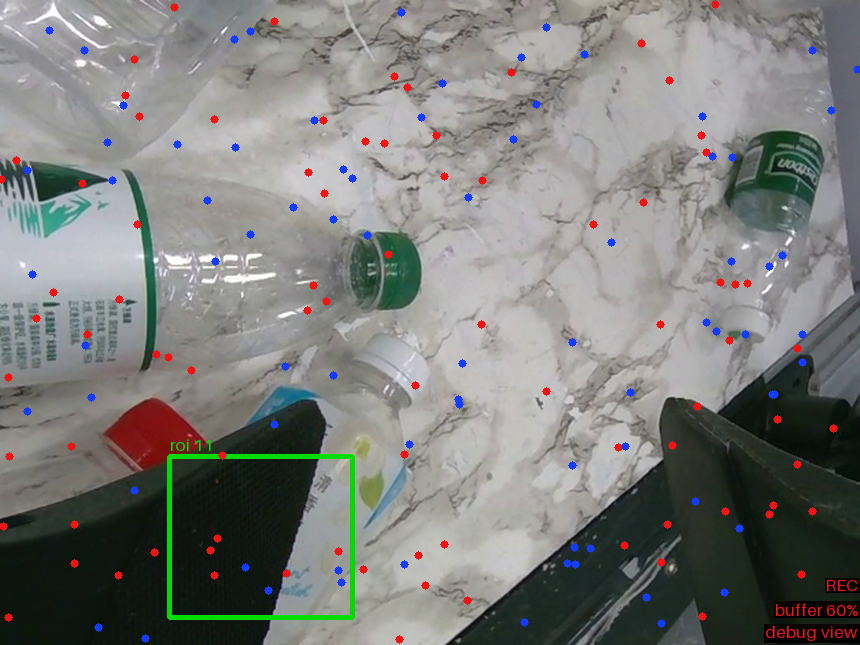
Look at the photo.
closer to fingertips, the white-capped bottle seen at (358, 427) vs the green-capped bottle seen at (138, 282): white-capped bottle
